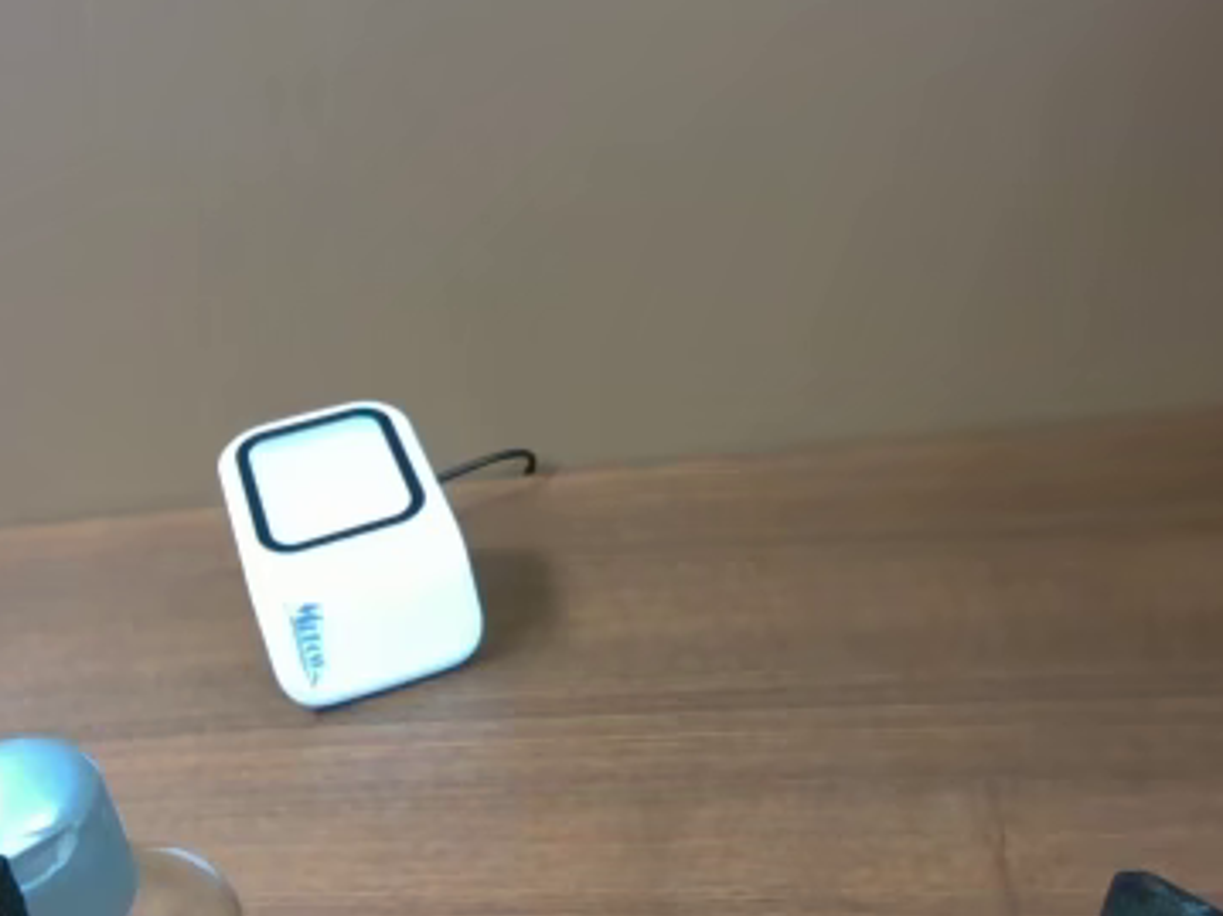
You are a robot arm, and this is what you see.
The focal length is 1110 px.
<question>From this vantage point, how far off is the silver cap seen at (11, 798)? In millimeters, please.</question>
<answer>160 mm.</answer>
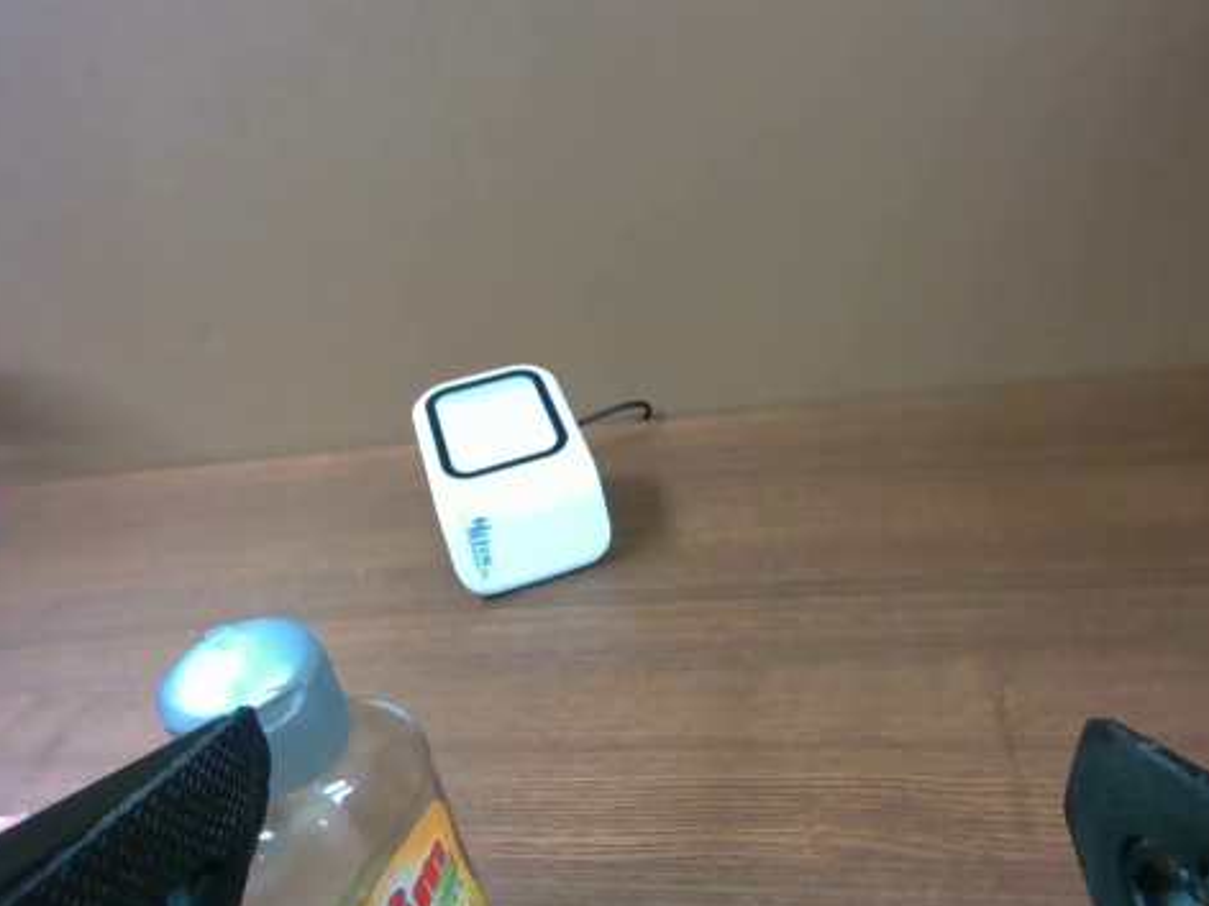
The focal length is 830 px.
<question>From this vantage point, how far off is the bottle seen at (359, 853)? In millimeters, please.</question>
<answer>169 mm.</answer>
